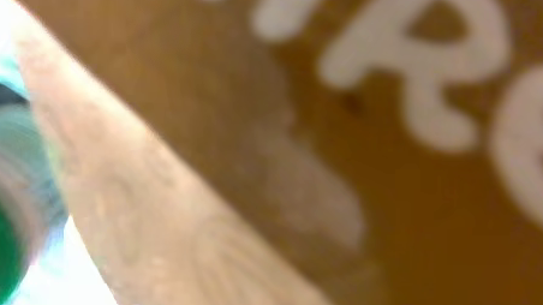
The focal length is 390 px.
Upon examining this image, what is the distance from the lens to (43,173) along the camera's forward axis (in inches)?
5.97

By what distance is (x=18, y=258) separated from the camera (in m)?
0.135

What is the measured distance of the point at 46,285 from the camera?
21.8 cm

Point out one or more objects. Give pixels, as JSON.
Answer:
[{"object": "brown package", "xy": [400, 100]}]

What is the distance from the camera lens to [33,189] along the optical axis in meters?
0.144
